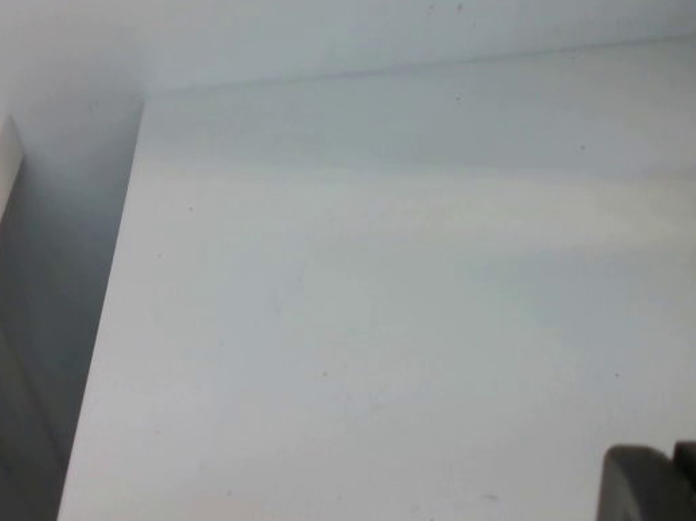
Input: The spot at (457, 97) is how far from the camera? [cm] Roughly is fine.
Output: Roughly 56 cm from the viewpoint.
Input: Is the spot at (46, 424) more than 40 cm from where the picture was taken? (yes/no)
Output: Yes
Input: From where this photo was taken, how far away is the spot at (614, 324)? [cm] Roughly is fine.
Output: The depth is 37 cm.
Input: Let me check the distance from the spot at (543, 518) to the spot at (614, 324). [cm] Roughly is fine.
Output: Estimated: 11 cm.
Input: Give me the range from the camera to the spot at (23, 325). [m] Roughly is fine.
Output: 0.72 m or so.
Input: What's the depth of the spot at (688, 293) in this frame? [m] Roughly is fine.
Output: The spot at (688, 293) sits about 0.39 m away.
